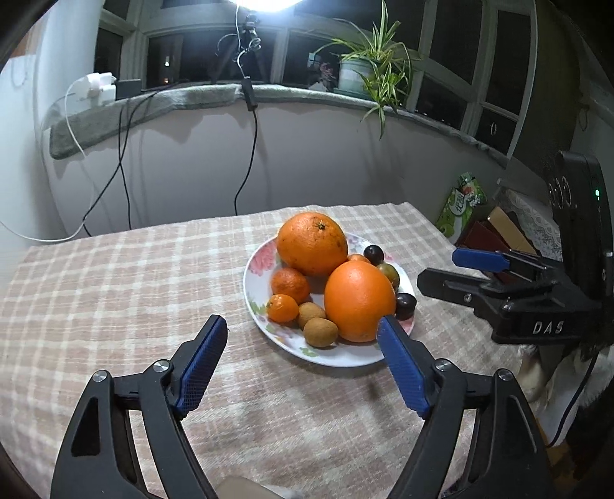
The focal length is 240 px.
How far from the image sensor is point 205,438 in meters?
0.13

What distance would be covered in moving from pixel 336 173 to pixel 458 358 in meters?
0.47

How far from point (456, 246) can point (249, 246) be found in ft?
2.48

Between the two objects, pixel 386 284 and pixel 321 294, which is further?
pixel 321 294

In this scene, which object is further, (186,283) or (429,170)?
(429,170)

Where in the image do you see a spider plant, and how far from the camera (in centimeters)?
[374,67], 33.4 centimeters

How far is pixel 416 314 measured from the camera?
0.25m

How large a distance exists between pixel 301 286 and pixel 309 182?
1.233ft

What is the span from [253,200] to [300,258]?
340 mm

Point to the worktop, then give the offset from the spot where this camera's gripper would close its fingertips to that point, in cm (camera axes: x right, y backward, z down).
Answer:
[115, 288], offset (-22.0, -8.2, 0.4)

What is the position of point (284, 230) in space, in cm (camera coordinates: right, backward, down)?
(-1.8, -22.9, -2.5)

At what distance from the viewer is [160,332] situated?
0.19m

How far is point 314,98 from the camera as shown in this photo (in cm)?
39.5

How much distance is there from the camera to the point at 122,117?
11.04 inches

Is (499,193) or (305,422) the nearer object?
(305,422)

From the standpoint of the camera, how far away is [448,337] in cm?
22.3

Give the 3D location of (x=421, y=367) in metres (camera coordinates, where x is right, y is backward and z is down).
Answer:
(0.044, -0.072, 0.042)

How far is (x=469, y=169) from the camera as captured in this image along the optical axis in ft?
2.18

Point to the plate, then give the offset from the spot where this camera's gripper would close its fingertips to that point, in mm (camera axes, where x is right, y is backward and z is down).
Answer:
(334,357), offset (25, -43, 46)

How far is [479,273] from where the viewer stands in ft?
1.02
